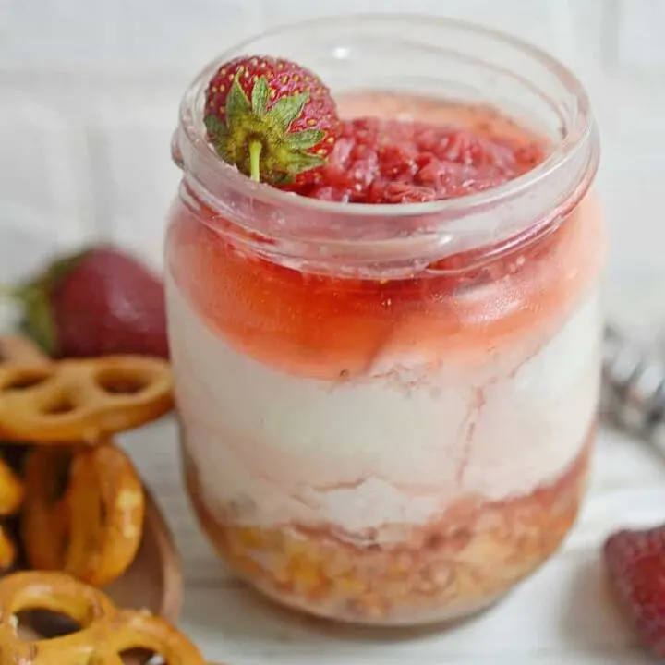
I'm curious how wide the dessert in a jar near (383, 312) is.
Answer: 67 millimetres
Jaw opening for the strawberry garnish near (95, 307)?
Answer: 23 millimetres
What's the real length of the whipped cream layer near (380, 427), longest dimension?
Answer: 64 millimetres
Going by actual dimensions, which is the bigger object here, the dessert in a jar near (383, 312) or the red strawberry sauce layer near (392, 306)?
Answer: the dessert in a jar
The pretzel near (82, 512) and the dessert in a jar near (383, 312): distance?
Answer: 70 millimetres
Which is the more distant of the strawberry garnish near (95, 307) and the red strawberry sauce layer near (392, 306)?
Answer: the strawberry garnish
